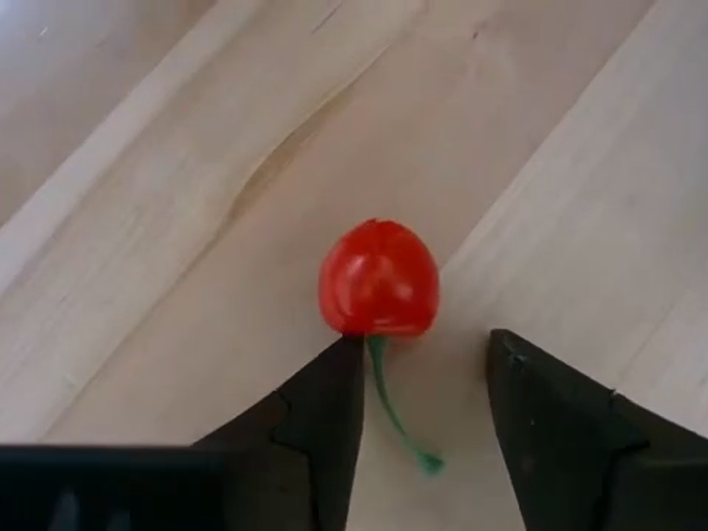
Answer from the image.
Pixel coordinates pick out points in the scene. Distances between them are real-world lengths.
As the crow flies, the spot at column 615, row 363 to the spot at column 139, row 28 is 13.2cm.
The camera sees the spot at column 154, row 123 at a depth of 11.2cm.
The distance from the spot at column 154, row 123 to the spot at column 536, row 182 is 8.7cm.
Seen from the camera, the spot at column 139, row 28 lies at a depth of 11.6cm.
